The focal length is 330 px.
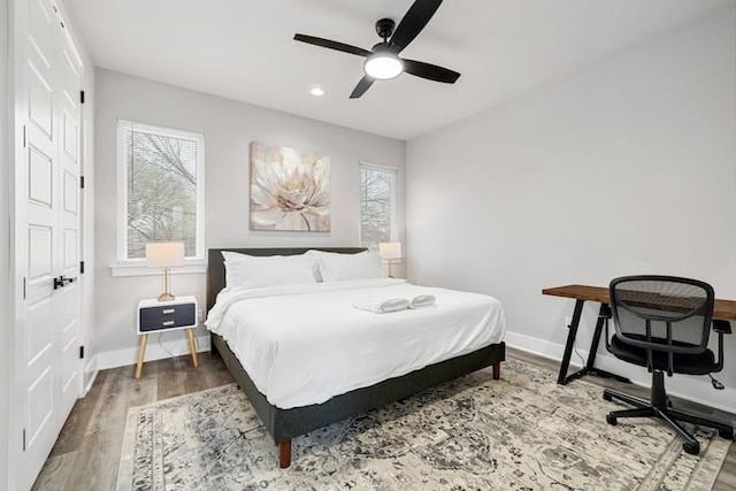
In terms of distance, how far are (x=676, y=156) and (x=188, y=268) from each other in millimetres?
4518

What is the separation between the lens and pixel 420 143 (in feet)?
16.4

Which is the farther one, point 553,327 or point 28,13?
point 553,327

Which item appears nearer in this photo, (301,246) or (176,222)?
(176,222)

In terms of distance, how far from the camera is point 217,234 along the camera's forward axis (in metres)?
3.65

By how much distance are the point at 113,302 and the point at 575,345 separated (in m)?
4.50

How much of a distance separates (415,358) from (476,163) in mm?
2826

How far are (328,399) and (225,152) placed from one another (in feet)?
9.77

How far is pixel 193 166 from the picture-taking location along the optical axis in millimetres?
3568

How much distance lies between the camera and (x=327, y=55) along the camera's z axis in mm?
2840

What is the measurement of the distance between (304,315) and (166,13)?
233 centimetres

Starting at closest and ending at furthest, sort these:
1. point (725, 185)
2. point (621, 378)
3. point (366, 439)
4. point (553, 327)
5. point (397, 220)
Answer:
point (366, 439) → point (725, 185) → point (621, 378) → point (553, 327) → point (397, 220)

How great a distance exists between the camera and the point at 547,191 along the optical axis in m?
3.44

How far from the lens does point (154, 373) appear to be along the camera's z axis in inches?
118

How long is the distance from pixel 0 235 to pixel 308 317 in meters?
1.41

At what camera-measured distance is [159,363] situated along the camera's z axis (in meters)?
3.21

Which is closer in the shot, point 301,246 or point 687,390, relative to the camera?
point 687,390

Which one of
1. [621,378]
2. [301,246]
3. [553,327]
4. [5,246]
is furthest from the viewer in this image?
[301,246]

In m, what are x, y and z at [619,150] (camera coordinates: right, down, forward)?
(2.23, -0.85, 2.91)

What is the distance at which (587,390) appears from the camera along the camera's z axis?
2.69 meters

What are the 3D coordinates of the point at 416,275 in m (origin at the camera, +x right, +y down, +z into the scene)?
(0.75, 0.46, 5.04)

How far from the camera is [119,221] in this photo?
316 centimetres

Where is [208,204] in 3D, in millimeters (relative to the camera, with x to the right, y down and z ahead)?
(-1734, -451, 3580)
